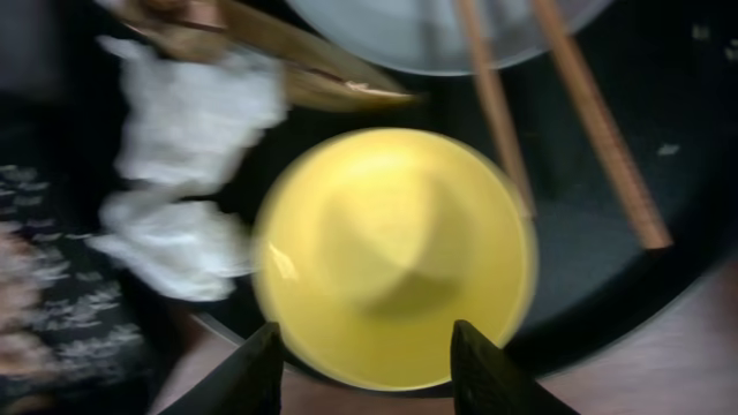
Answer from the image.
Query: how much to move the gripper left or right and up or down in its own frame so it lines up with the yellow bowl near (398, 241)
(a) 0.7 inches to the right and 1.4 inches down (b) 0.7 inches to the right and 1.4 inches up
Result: a
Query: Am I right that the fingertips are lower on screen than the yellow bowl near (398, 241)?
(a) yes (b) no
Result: a
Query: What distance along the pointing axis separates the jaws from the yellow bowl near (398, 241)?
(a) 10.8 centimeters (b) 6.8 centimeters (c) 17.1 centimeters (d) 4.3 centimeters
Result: a
